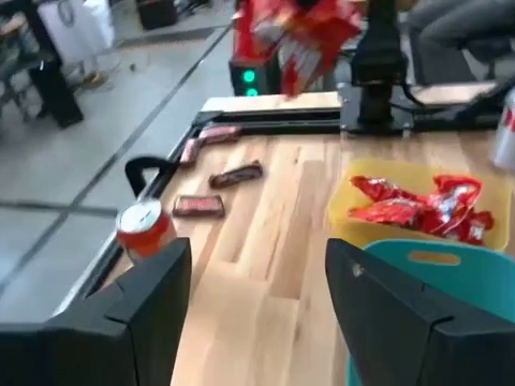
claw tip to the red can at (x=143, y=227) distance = 30.2 cm
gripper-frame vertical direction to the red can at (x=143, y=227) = down
